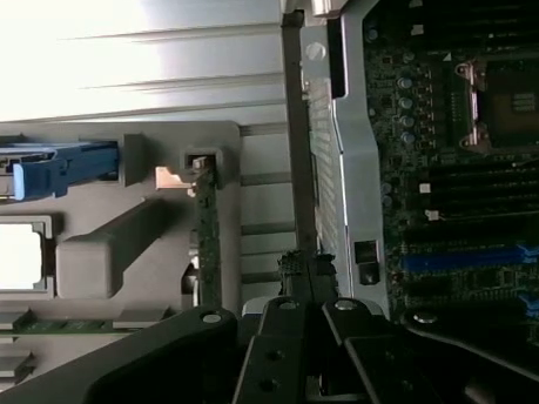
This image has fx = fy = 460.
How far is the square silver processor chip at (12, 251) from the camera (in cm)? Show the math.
True size ~ 5.1 cm
Opposite edges: (12, 223), (12, 289)
Apparent size = 289 - 223 = 66 px
Depth = focal length * true size / apparent size = 460 * 5.1 / 66 = 35.5 cm
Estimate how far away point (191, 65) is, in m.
0.37
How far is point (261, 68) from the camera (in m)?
0.37
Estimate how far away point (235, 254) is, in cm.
36.8
